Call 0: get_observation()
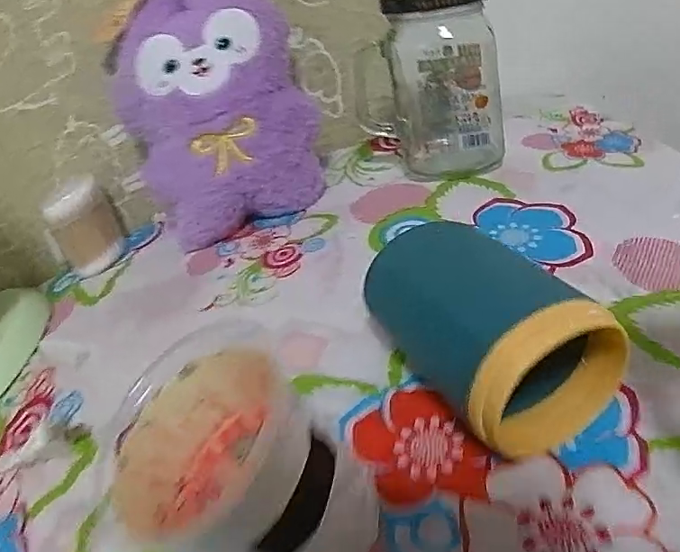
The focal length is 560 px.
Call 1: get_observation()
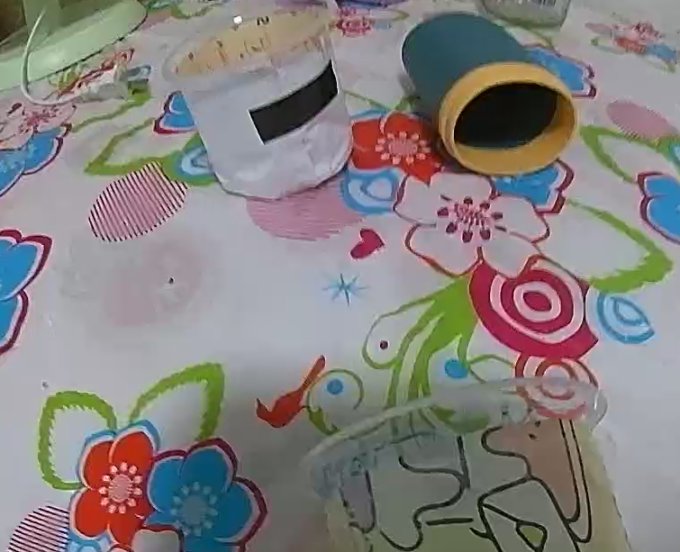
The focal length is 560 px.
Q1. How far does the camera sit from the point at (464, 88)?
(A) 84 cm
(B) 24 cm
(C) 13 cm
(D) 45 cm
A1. B

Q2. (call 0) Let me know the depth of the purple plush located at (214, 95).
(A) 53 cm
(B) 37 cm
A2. B

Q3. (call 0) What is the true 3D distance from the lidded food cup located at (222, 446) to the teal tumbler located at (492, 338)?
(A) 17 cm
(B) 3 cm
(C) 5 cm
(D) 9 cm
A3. D

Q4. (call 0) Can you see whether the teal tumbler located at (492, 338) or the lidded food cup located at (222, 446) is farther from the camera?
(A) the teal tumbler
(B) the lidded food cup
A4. A

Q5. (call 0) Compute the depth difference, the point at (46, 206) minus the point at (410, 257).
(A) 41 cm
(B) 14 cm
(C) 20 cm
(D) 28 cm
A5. C

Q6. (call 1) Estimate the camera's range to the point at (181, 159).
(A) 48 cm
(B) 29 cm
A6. B

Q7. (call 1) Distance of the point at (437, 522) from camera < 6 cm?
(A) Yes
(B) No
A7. B

